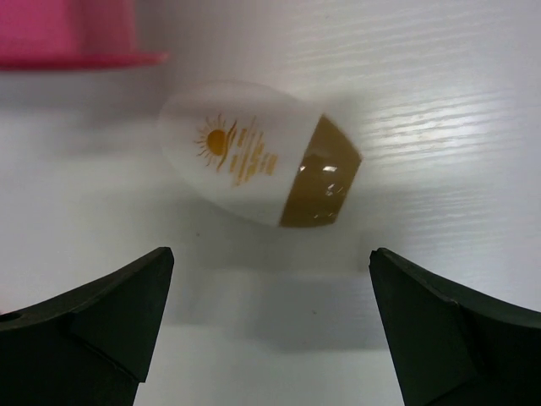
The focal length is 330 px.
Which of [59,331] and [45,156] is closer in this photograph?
[59,331]

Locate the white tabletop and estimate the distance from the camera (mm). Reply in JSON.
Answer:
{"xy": [439, 76], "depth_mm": 152}

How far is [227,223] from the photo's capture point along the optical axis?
18.2 centimetres

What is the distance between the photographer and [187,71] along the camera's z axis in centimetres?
17.2

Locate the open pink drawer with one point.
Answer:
(68, 34)

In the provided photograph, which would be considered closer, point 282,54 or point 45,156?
point 282,54

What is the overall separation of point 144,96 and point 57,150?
65mm

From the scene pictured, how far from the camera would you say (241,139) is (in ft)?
0.567

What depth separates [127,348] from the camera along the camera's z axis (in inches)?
4.06

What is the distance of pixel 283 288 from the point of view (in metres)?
0.183

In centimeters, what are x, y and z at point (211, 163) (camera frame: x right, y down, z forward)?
(-3.5, -2.3, 17.8)

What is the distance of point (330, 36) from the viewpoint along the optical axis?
15.7 centimetres

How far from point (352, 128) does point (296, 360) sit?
0.131m

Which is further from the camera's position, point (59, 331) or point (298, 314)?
point (298, 314)

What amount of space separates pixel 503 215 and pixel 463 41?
8.3 centimetres

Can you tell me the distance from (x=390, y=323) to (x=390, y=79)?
10.9 cm

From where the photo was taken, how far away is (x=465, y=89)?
0.151m

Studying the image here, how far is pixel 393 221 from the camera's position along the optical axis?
167 mm

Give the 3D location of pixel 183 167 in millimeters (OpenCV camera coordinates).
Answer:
(-50, -21, 181)
